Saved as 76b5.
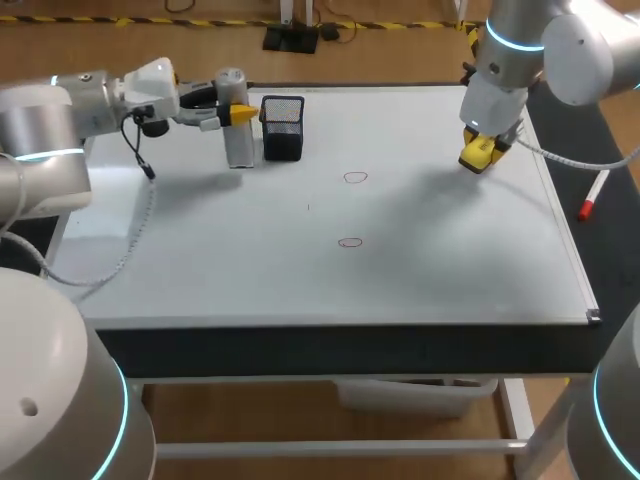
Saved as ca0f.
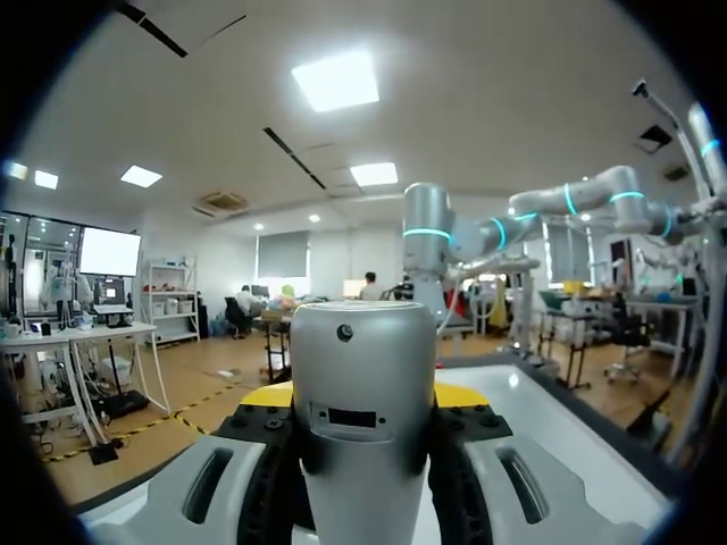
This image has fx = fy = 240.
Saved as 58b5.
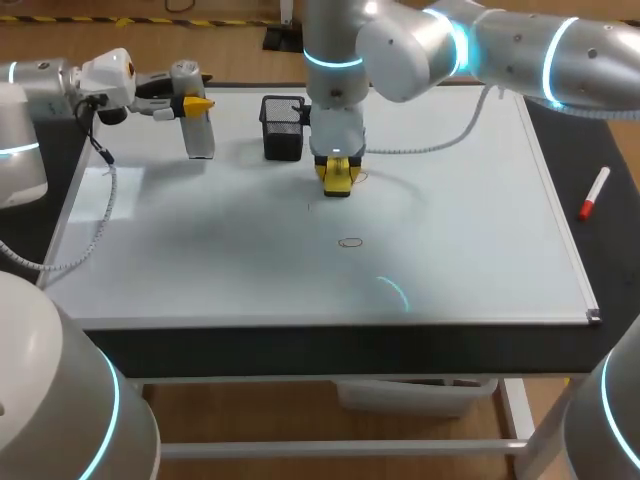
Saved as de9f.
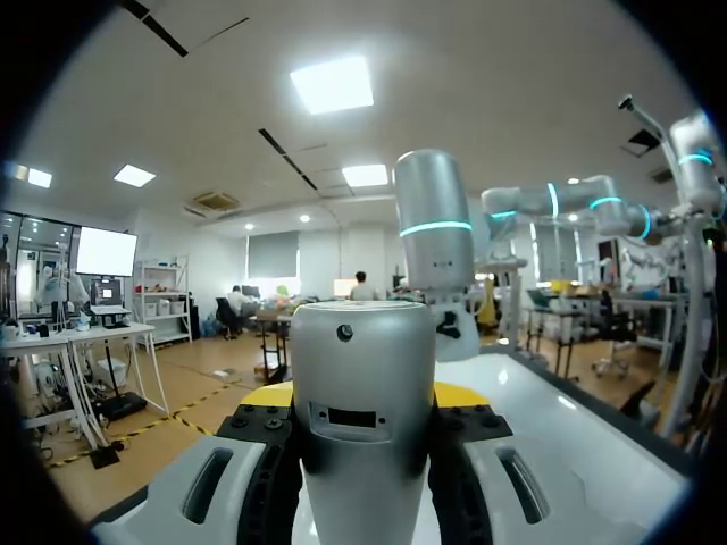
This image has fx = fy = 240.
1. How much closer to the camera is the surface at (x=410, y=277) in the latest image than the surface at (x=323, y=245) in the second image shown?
4.81 m.
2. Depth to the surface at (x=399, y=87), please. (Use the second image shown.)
1.55 m.
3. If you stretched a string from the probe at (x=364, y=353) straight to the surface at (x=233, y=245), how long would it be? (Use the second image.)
6.02 m.
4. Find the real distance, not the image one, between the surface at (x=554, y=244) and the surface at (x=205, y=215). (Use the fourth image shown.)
7.23 m.
